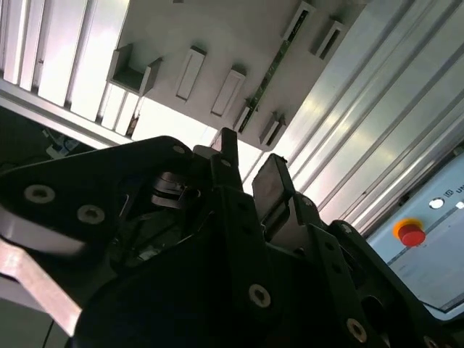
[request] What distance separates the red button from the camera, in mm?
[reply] 362
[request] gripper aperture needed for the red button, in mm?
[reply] 28
